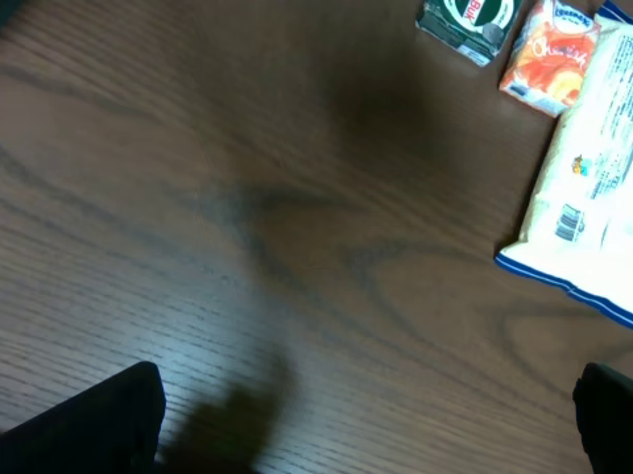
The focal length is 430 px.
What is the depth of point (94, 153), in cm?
25.2
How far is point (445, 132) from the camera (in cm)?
31.0
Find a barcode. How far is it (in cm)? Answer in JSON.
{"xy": [569, 224], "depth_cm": 29.5}
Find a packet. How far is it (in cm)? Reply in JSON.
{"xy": [554, 45], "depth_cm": 30.1}
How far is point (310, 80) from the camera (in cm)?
28.7
